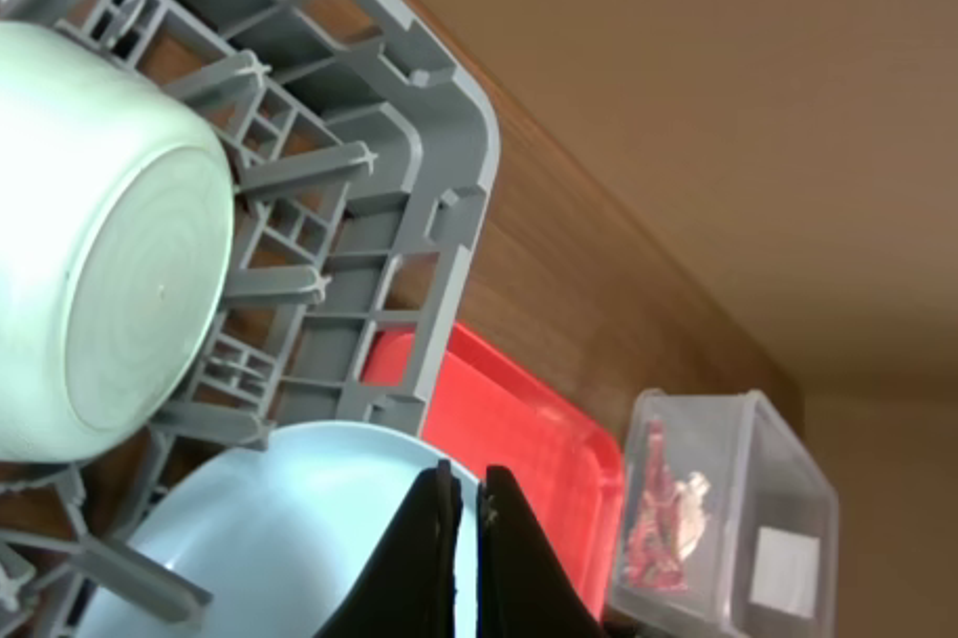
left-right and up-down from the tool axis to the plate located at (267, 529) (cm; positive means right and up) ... (-7.3, -12.2)
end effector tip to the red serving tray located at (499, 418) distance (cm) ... 36.3
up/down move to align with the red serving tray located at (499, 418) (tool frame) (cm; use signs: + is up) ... -21.9
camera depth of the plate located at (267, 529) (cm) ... 24.4
